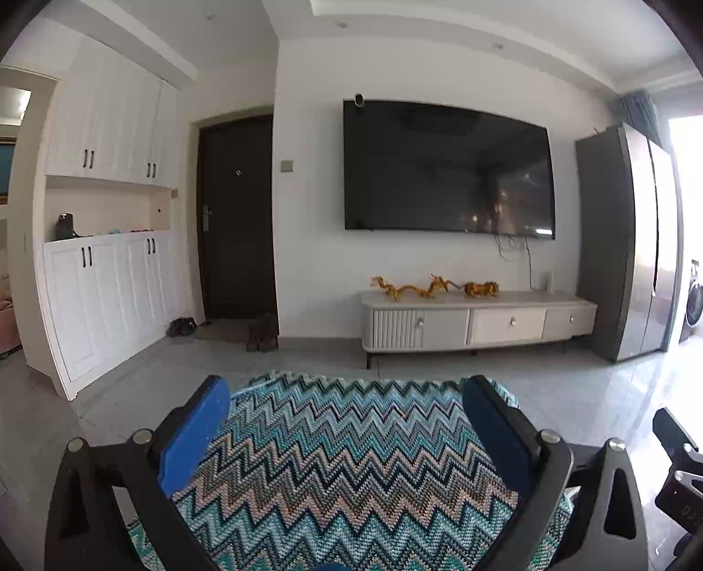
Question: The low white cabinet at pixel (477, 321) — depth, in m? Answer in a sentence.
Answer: The estimated depth of the low white cabinet at pixel (477, 321) from the camera is 1.564 m.

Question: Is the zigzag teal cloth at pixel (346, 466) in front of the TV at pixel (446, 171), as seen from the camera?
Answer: Yes

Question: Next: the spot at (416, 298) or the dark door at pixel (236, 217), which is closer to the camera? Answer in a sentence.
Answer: Between the spot at (416, 298) and the dark door at pixel (236, 217), the one more in the foreground is the spot at (416, 298).

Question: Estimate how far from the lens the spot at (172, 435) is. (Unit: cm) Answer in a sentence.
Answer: Measured from the camera, the spot at (172, 435) is 6.9 cm away.

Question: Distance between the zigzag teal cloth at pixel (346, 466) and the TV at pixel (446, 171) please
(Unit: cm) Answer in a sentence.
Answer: Taking depth into account, the zigzag teal cloth at pixel (346, 466) and the TV at pixel (446, 171) are 173.6 cm apart.

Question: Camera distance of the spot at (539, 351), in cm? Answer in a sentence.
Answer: The range from the camera to the spot at (539, 351) is 168.0 cm.

